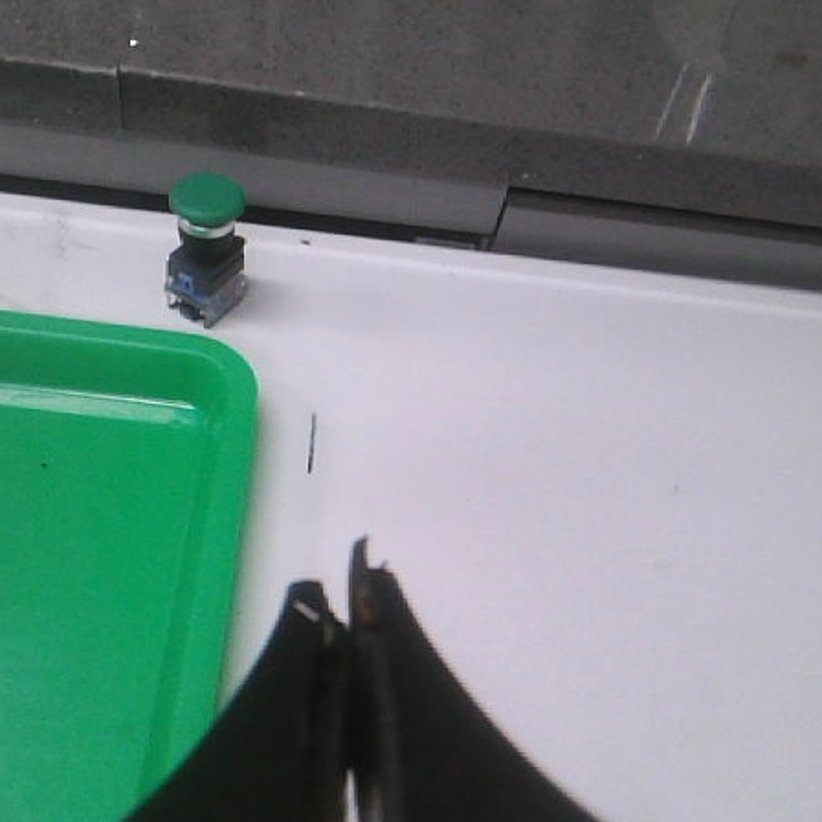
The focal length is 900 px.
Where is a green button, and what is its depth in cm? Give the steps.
Position in the image: (210, 200)
Edge pixels: (169, 199), (244, 199)
Size in the image = 244 − 169 = 75 px
Physical size ≈ 3.7 cm
Distance = focal length × physical size / size in the image = 900 × 3.7 / 75 = 44.4 cm
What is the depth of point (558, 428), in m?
0.480
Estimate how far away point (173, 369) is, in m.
0.443
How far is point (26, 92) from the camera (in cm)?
48.6
